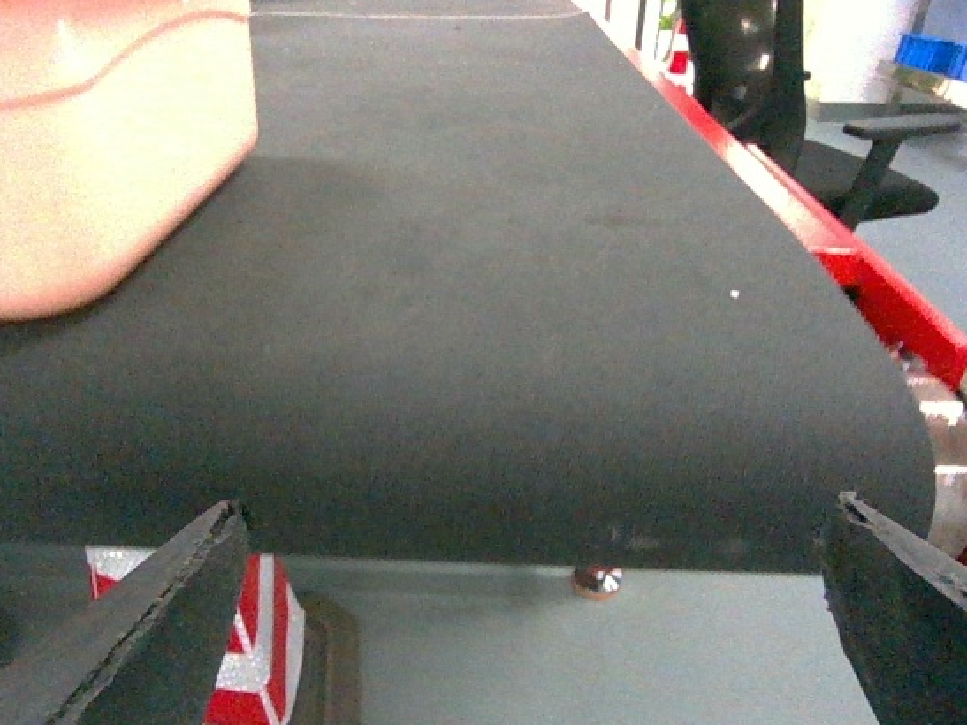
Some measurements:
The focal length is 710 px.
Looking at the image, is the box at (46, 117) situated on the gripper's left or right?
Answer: left
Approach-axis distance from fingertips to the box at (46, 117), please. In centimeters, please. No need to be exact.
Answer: 20 cm
